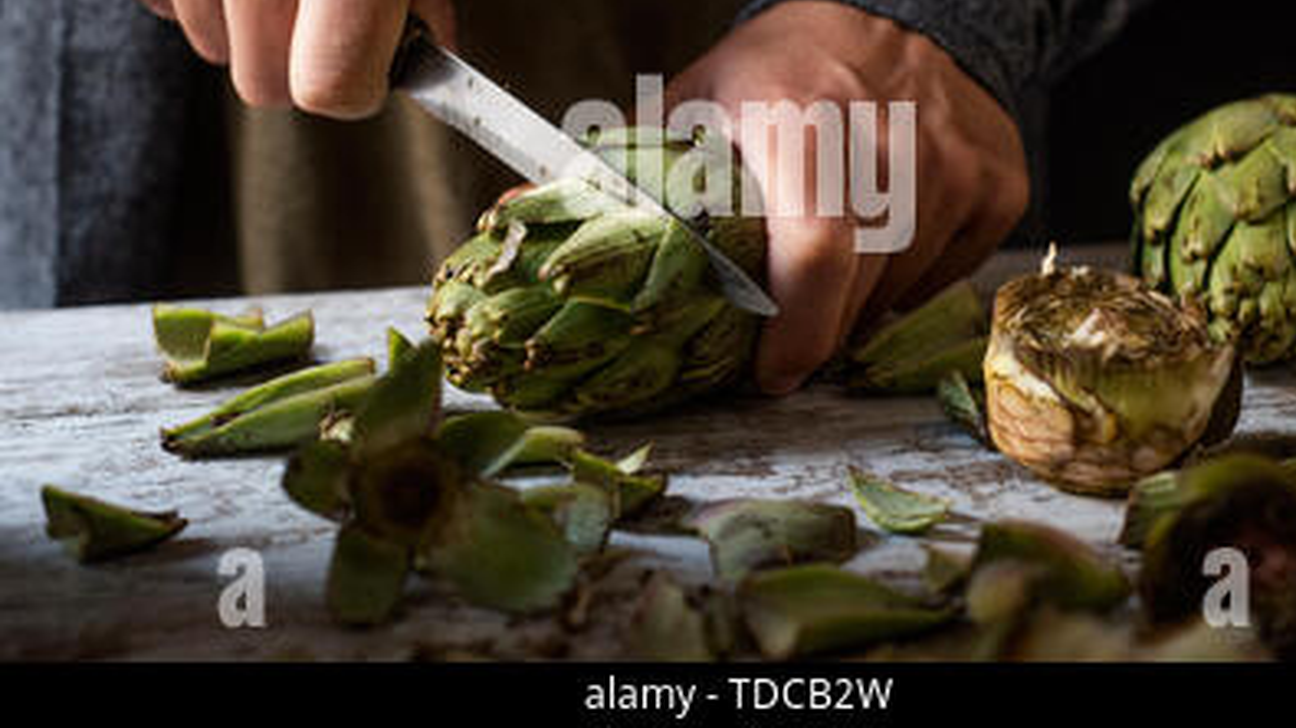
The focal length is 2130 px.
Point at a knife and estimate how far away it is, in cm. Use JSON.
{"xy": [536, 142], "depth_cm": 56.1}
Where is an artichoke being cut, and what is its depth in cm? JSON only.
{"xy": [602, 286], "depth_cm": 52.8}
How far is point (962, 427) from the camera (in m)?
0.55
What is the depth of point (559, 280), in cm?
52.6
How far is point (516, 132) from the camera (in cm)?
56.4
